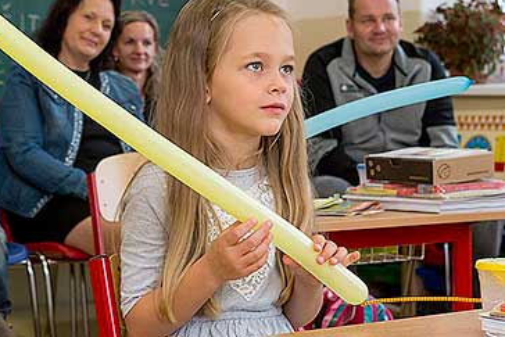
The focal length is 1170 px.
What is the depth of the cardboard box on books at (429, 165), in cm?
287.7
